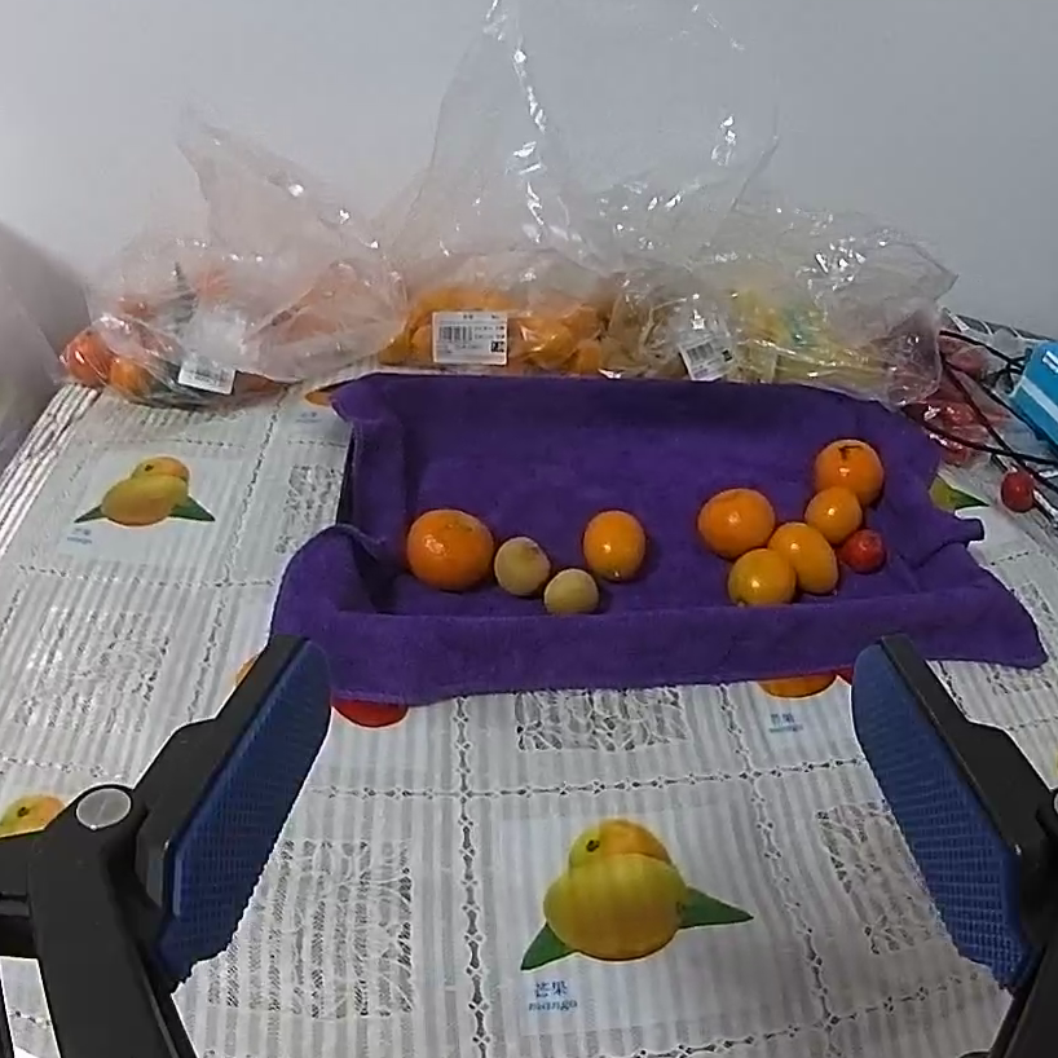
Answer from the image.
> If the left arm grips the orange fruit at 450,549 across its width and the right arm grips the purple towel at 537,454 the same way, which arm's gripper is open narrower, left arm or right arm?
Left arm
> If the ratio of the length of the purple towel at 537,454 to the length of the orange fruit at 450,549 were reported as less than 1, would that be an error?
Yes
